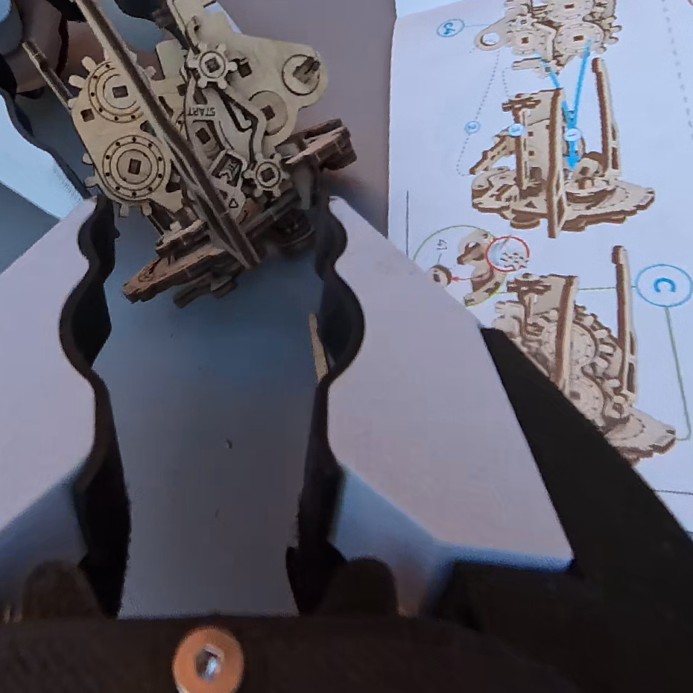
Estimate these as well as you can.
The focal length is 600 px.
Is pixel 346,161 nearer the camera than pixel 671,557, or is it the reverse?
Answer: pixel 671,557
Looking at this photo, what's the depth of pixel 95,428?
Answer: approximately 74 millimeters
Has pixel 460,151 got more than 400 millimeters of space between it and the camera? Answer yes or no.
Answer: no
